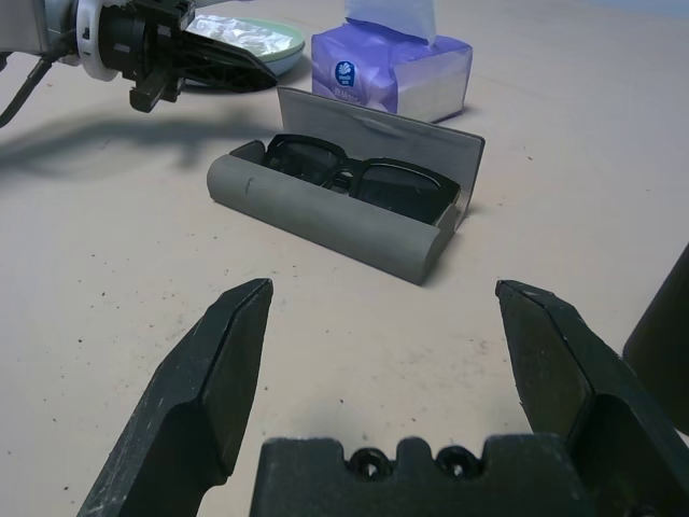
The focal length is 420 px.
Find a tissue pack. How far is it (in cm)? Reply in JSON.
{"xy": [377, 67], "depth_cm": 35.3}
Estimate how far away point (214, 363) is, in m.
0.084
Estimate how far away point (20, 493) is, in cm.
13.9
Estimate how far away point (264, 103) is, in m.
0.409
